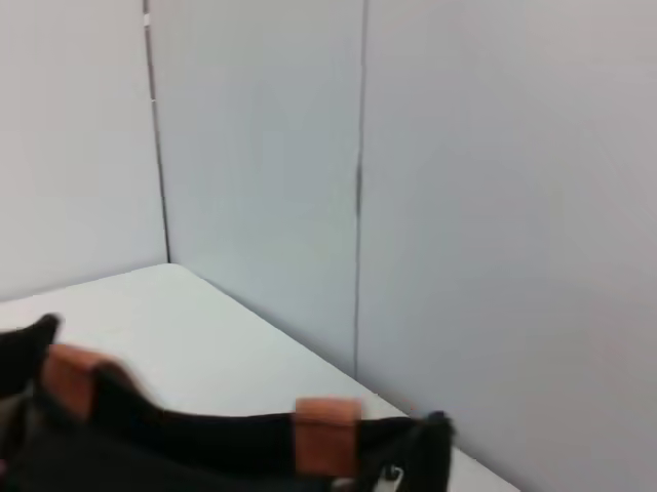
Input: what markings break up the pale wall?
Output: dark vertical seams
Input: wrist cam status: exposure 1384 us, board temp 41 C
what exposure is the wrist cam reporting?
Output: The wrist cam exposure is 1384 us.
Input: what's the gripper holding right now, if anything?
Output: can't tell, no gripper clearly visible
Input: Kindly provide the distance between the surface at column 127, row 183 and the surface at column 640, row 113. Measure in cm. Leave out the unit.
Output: 66.0
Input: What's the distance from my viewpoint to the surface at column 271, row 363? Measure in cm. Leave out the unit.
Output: 64.1
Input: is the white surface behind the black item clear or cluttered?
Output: The visible part of the white surface is clear.
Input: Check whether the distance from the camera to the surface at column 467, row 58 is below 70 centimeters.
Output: Yep
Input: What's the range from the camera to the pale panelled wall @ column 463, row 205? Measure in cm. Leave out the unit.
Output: 47.9
